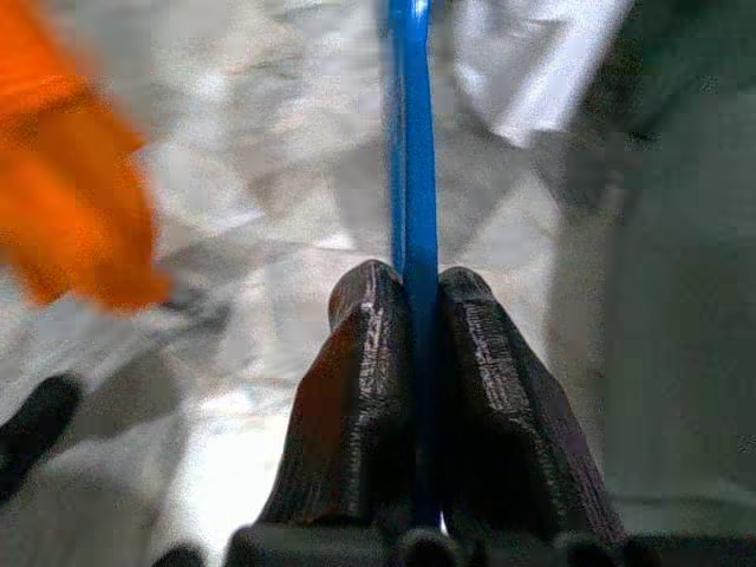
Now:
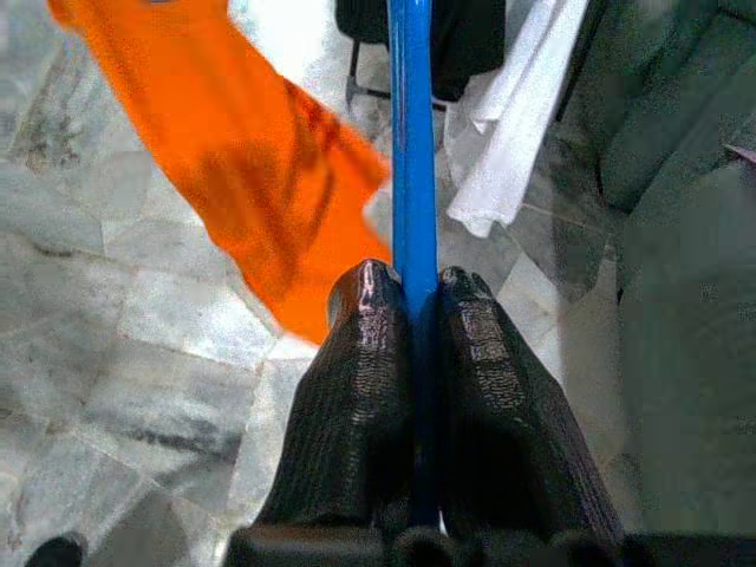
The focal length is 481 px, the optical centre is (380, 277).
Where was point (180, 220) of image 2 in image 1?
[184, 92]
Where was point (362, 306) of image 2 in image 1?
on the gripper
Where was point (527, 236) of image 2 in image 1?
[541, 156]
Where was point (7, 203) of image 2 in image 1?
hidden
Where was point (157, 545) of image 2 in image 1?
[148, 396]
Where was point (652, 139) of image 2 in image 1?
[687, 62]
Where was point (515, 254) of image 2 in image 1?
[523, 170]
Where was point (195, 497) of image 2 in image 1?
[185, 360]
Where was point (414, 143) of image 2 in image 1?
moved
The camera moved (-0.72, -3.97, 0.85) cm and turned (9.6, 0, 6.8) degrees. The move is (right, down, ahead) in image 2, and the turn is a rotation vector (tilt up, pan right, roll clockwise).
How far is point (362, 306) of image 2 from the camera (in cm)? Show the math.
Match in image 1: it moves with the camera, so can't triangulate
Estimated depth ~ 7.5 cm
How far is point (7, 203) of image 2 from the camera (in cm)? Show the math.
Match in image 1: hidden, so can't triangulate
Estimated depth ~ 96.3 cm
